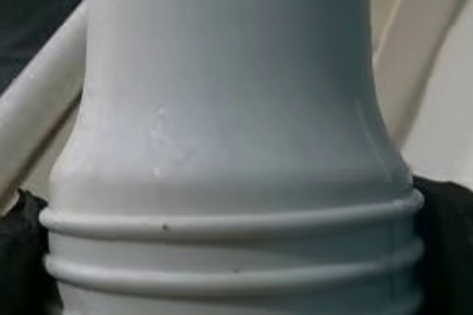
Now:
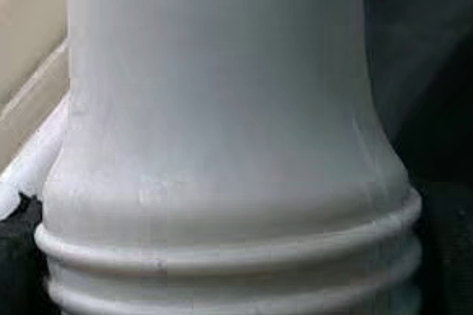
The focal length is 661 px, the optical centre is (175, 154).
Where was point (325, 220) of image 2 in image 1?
moved
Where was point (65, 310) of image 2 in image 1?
on the gripper
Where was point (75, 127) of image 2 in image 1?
moved
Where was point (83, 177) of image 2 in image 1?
moved
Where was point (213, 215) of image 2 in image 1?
moved
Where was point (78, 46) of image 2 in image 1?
moved
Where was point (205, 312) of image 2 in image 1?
moved
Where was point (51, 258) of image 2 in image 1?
on the gripper
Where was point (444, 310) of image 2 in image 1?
on the gripper
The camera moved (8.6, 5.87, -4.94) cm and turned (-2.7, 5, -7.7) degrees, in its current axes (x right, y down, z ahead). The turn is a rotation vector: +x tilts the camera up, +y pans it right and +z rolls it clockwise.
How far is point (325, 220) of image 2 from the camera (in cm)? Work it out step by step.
Same point in image 1: it moved, so can't triangulate
Estimated depth ≈ 6.9 cm
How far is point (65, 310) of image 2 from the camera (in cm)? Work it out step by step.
Same point in image 1: it moves with the camera, so can't triangulate
Estimated depth ≈ 7.5 cm
